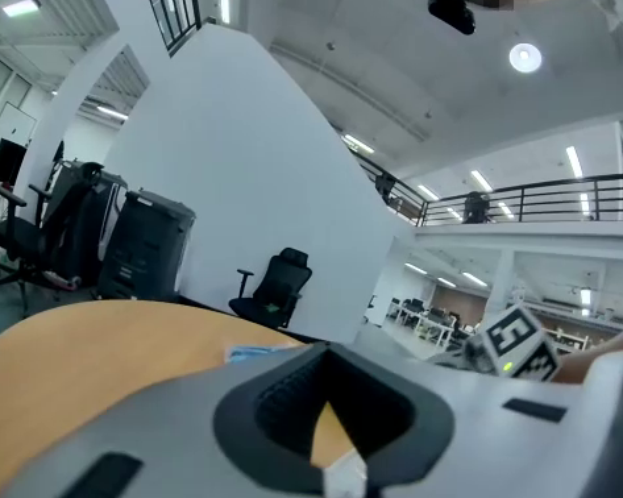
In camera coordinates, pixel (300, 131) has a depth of 220.9 centimetres.
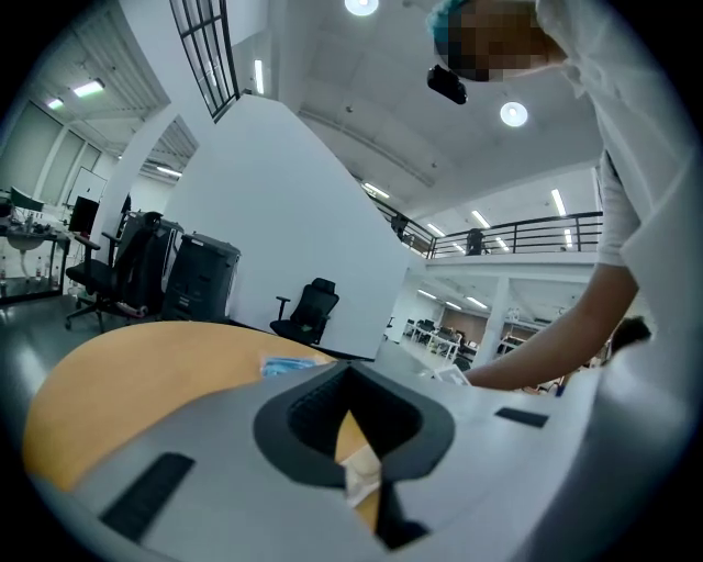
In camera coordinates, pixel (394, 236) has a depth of 265.3 centimetres.
